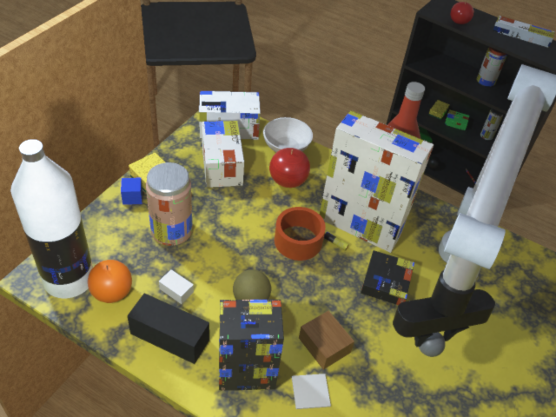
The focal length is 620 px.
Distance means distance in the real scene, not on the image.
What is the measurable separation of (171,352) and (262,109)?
199.8cm

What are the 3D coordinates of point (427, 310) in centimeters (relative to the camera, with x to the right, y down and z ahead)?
(20.7, 14.1, 85.3)

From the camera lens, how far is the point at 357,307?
3.606ft

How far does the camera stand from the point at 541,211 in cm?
257.0

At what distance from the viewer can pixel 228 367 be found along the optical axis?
3.006 ft

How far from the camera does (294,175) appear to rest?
1.23 metres

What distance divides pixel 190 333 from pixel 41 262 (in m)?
0.27

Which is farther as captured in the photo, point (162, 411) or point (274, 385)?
point (162, 411)

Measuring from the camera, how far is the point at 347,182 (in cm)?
112.8

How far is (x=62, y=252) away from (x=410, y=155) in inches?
23.05

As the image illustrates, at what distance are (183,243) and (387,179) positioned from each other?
0.40 metres

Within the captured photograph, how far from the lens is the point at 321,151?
1.37m

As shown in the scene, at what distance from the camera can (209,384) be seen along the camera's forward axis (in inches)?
38.52

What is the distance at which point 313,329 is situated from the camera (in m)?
1.02

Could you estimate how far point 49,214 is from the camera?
907 millimetres

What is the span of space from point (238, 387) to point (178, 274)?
24.9 centimetres

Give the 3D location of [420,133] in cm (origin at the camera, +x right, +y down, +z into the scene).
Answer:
(62.1, -32.6, 268.3)

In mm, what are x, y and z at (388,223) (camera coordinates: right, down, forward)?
(205, 28, 1141)

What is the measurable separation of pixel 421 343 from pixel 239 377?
27.9 cm
